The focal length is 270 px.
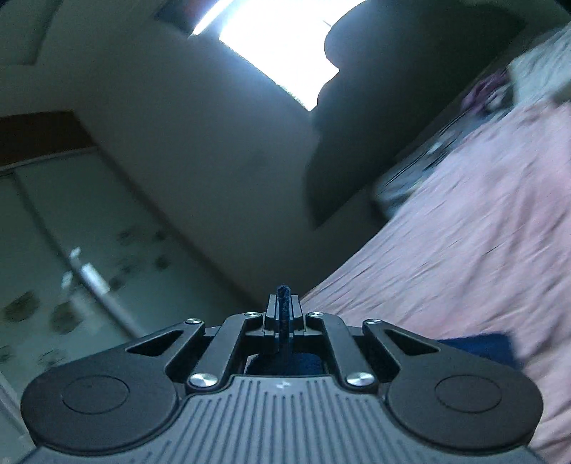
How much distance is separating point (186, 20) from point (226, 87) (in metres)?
0.67

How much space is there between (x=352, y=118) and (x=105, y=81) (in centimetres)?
188.6

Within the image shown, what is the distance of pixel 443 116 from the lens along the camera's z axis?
1.07 metres

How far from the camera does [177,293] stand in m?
1.42

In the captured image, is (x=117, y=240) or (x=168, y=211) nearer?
(x=117, y=240)

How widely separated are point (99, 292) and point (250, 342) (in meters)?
1.29

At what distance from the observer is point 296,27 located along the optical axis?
1.22 metres

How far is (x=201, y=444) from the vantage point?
0.04 m

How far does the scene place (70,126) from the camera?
147.9 centimetres

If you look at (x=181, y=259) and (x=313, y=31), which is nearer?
(x=313, y=31)

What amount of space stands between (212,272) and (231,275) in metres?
0.14

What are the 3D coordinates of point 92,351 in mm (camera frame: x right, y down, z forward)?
(-820, 483, 848)

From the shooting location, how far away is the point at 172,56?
4.466ft

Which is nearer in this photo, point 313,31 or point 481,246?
point 481,246

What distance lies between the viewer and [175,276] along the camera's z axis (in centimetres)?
149.4

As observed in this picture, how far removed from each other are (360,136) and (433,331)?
122.7 cm

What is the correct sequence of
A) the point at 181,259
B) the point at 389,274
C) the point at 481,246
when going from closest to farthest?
the point at 481,246 < the point at 389,274 < the point at 181,259

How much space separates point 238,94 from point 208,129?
28.2 cm

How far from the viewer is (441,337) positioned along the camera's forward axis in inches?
10.75

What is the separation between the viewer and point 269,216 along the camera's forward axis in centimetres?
158.6

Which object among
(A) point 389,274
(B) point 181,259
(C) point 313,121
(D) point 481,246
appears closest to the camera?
(D) point 481,246

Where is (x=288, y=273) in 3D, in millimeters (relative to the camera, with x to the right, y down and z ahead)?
(27, 222, 1687)

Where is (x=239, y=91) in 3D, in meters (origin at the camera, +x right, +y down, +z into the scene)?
(-0.263, -0.868, 1.381)
